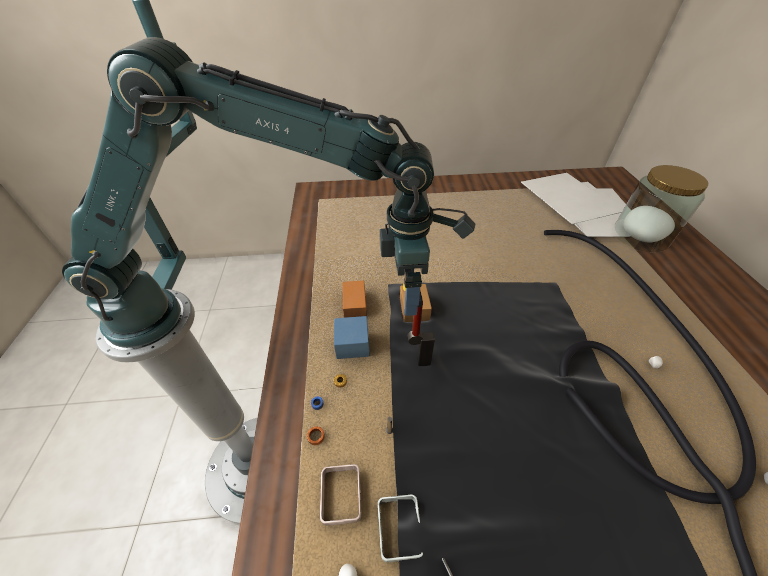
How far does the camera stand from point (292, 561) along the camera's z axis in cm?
58.4

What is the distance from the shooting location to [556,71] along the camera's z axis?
164.8 cm

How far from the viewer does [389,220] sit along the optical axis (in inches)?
20.26

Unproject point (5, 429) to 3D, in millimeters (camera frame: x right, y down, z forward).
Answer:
(-1593, 596, 1485)

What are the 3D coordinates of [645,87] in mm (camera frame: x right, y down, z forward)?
(1273, -976, 1716)

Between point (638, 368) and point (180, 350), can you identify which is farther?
point (638, 368)

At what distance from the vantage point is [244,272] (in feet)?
7.049

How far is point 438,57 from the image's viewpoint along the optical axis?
1564 millimetres

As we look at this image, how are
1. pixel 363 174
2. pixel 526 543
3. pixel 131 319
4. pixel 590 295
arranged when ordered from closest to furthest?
1. pixel 363 174
2. pixel 526 543
3. pixel 131 319
4. pixel 590 295

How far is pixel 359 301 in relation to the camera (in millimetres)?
914

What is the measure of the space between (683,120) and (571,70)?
20.74 inches

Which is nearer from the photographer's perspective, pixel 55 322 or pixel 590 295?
pixel 590 295

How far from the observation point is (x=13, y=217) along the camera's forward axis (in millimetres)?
1844

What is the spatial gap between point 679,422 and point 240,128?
0.969 metres

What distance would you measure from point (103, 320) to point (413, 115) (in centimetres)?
156.3

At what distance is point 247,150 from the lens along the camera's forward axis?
1781 mm

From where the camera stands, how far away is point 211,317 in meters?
1.903

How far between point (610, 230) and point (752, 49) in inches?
33.85

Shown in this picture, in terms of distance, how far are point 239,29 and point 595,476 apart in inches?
73.88

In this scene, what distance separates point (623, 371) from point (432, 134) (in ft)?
4.678

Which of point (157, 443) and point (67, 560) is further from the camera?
point (157, 443)

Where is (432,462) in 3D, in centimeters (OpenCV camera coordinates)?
(9.3, 33.6, 67.9)

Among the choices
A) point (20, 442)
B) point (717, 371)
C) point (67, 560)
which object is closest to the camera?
point (717, 371)
